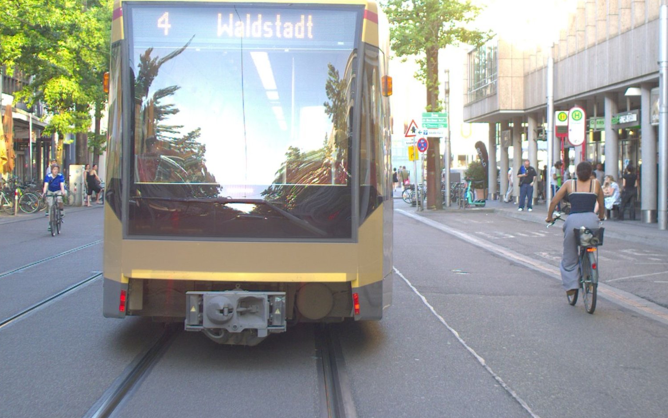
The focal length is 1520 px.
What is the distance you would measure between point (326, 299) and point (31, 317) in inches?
197

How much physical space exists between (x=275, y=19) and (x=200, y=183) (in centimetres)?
225

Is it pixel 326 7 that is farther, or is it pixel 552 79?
pixel 552 79

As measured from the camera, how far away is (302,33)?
12.0 m

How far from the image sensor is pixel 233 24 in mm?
11976

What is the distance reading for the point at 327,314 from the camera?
12151 millimetres

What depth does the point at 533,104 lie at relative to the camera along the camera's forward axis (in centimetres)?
6221

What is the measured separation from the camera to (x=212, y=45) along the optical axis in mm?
11951

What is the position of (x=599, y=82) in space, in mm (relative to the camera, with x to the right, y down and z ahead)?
(8451, -3995, 48437)

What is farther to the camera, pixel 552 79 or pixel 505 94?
pixel 505 94

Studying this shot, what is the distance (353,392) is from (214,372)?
149 cm

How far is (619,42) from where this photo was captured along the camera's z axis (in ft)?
149

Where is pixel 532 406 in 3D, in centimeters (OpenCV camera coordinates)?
(131, 130, 1010)

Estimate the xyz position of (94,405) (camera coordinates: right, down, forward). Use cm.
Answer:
(-154, 125, 974)

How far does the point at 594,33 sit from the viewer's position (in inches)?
1970

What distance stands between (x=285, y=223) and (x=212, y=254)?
2.15ft

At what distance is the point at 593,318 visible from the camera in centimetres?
1657

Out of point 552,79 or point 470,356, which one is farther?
point 552,79

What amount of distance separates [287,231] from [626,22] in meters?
35.1

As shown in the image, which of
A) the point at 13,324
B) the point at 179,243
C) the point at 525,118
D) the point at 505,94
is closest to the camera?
the point at 179,243

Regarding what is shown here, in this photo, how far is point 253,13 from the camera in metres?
12.0

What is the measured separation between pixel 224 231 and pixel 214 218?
0.49 feet

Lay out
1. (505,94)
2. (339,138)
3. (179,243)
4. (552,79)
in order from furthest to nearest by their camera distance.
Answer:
(505,94)
(552,79)
(339,138)
(179,243)
